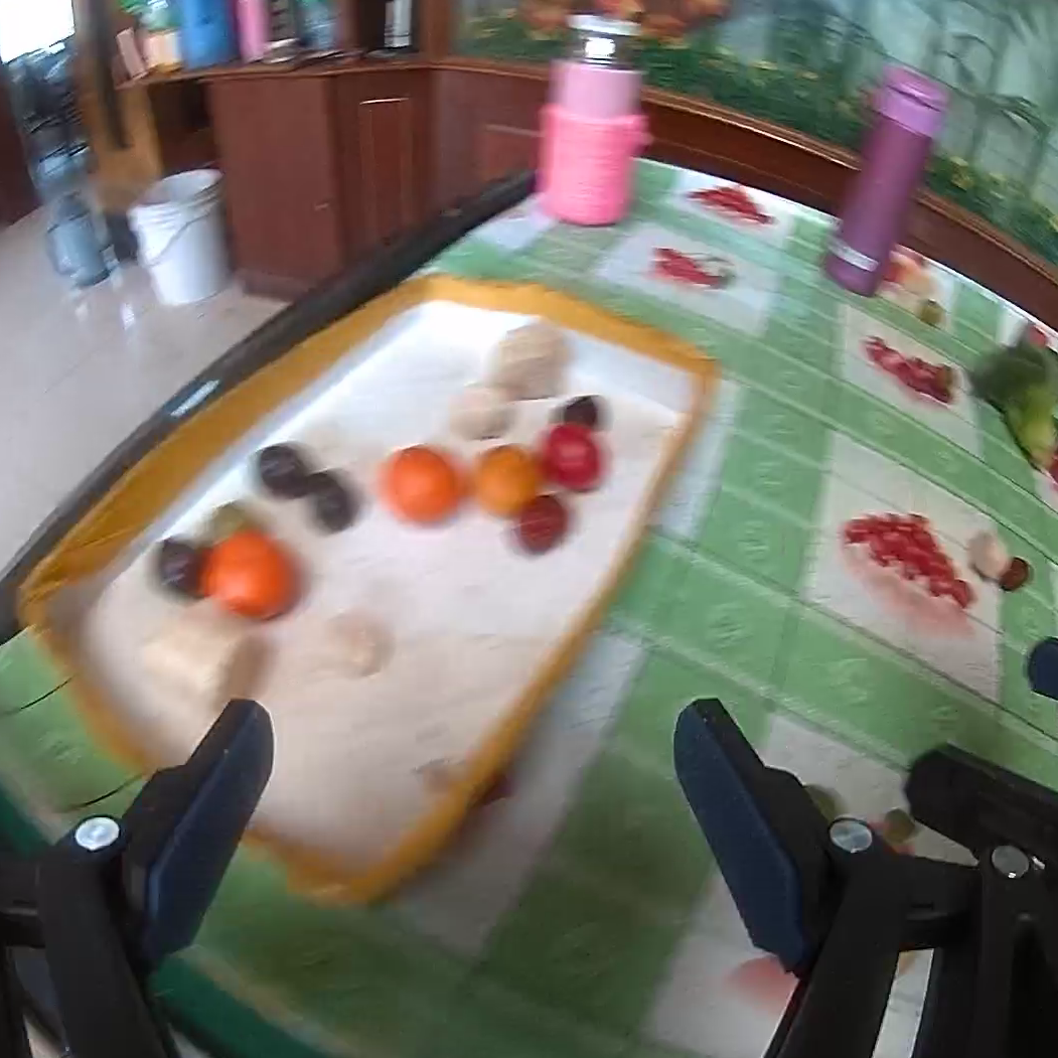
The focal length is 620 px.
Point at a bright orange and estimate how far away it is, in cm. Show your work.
Pixel: (421, 485)
Endpoints: (392, 455), (450, 514)
Size in pixels = sqrt((450 - 392)^2 + (514 - 455)^2) = 83 px
Real size ≈ 3.5 cm
Depth = focal length * real size / size in pixels = 620 * 3.5 / 83 = 26.1 cm
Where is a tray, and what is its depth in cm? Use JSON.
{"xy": [382, 762], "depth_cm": 20.6}
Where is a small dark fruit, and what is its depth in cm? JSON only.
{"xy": [281, 467], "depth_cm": 26.8}
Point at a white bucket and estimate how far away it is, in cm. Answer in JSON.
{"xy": [175, 221], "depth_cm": 149.0}
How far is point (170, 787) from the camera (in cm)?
7.9
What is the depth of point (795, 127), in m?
0.930
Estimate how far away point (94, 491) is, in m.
0.279
